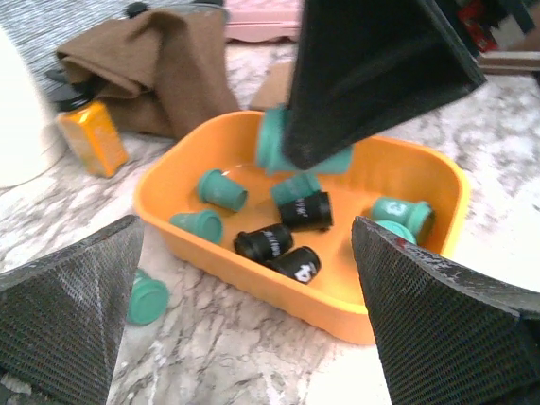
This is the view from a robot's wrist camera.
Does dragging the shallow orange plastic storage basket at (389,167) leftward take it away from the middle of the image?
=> No.
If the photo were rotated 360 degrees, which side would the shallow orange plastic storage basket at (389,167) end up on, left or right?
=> Right.
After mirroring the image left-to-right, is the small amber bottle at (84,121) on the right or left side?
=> Right.
